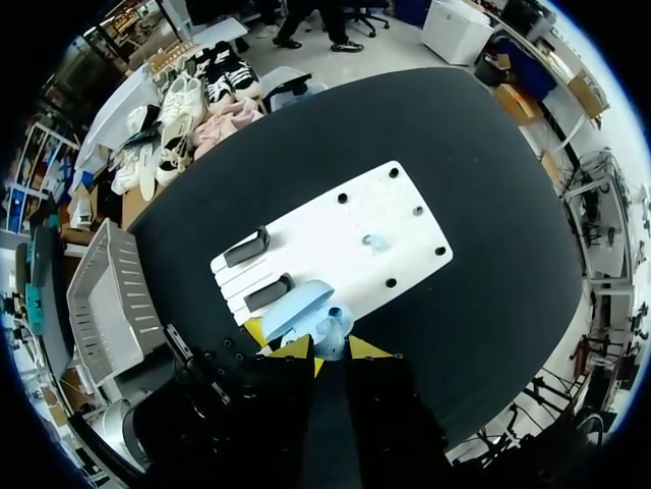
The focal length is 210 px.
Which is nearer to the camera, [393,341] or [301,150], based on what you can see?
[393,341]

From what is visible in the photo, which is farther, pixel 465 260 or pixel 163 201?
pixel 163 201

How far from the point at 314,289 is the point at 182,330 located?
293mm

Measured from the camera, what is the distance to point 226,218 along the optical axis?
11.01 inches

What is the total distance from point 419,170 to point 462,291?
0.186 meters

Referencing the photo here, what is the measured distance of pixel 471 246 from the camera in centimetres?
26.7

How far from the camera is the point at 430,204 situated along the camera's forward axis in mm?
273

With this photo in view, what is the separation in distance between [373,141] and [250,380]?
1.054 ft

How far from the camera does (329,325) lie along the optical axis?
0.109 meters

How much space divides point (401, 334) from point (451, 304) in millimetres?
84

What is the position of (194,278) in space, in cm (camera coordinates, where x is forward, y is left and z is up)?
(27.4, 20.2, -3.4)

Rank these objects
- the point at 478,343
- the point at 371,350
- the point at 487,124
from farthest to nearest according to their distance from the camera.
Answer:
the point at 487,124, the point at 478,343, the point at 371,350

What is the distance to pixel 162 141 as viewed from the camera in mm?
429

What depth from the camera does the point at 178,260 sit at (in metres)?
0.278

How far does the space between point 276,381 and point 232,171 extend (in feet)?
1.005

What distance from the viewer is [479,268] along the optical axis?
0.868 ft

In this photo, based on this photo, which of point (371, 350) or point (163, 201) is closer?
point (371, 350)

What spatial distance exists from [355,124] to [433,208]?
173 mm

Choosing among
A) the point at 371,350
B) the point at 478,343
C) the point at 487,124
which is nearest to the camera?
the point at 371,350

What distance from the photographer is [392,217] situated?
265 mm

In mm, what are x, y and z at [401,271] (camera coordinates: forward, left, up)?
(259, -89, -20)

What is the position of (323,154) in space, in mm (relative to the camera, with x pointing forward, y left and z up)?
(283, 9, 145)

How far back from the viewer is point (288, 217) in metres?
0.269
